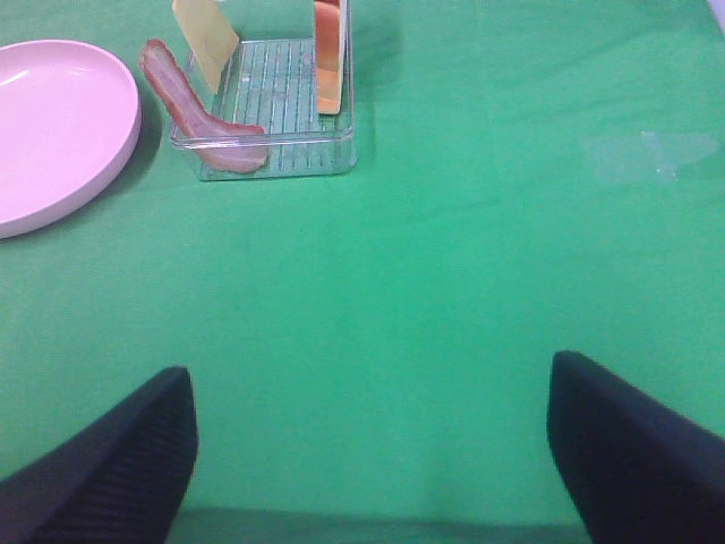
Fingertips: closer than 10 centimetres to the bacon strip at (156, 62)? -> No.
